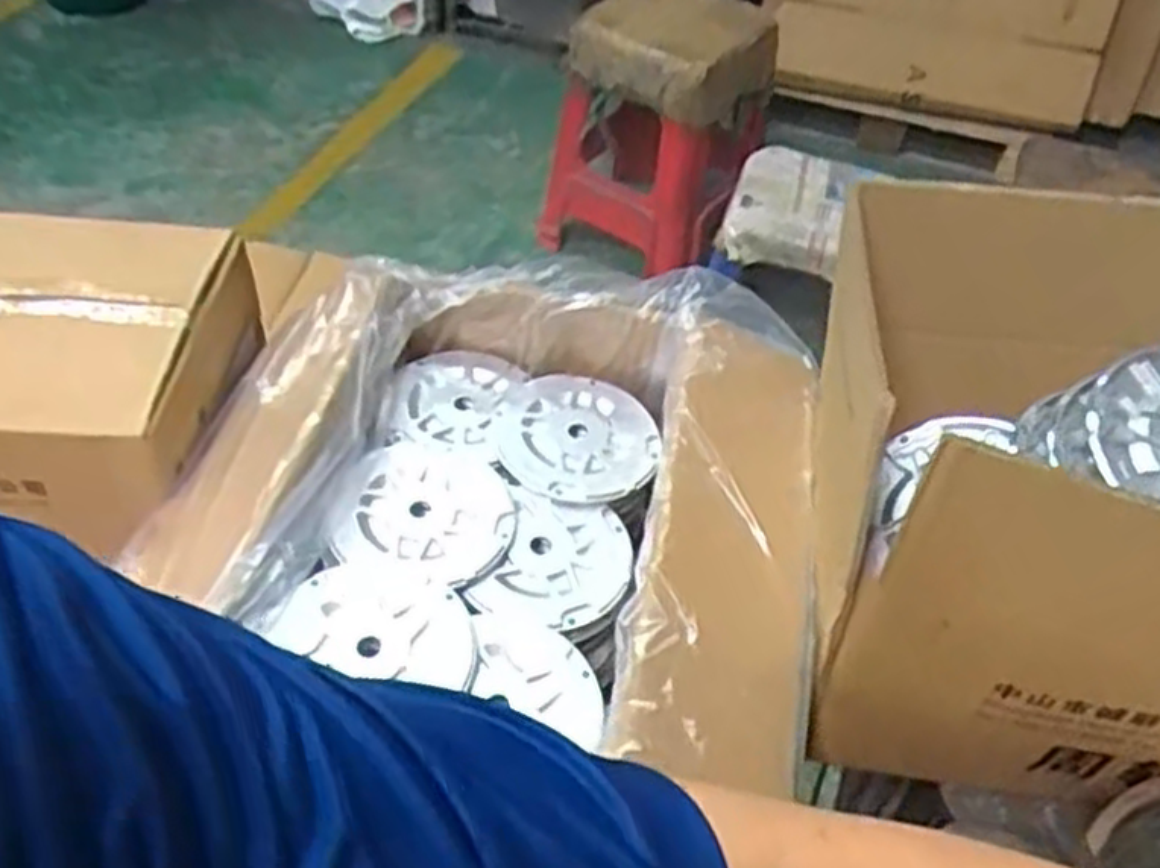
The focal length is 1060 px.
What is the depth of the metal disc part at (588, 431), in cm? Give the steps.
Edges: (495, 437), (661, 437)
True size ≈ 13.8 cm
Apparent size = 661 - 495 = 166 px
Distance = focal length · true size / apparent size = 1060 · 13.8 / 166 = 88.1 cm
